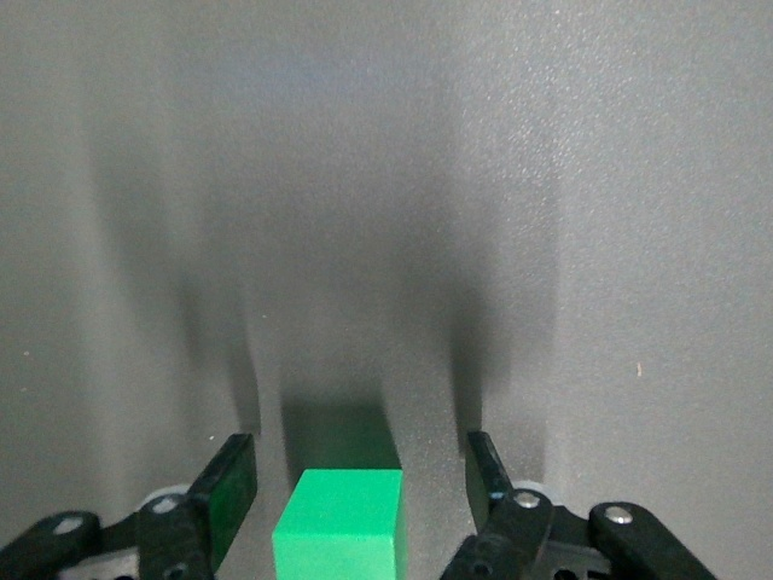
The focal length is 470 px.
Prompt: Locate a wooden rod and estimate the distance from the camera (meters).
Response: not in this picture

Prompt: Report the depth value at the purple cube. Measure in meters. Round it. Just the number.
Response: can't see any purple cube

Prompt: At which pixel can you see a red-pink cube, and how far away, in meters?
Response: no red-pink cube visible

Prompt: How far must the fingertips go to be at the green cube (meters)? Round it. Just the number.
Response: 0.04

